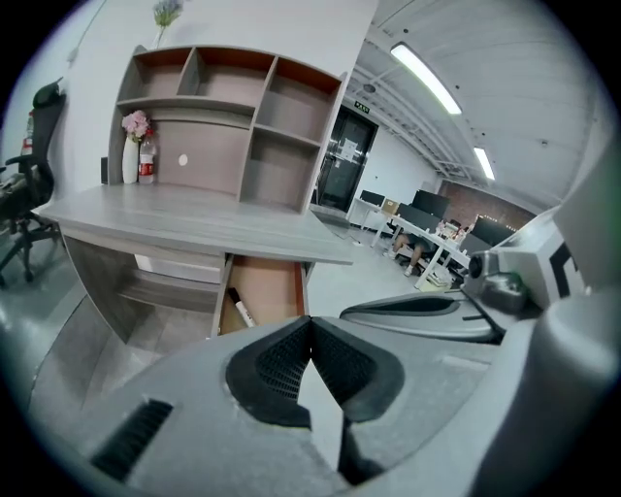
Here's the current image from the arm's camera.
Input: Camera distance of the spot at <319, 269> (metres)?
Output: 1.567 m.
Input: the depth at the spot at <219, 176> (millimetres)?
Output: 535 mm.
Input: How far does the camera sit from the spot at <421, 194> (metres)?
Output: 2.004 m.
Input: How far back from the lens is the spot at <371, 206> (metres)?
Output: 2.835 m.
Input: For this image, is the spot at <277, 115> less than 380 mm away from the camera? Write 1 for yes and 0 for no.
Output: 0
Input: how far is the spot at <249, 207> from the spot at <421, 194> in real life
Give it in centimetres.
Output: 264.4 cm.
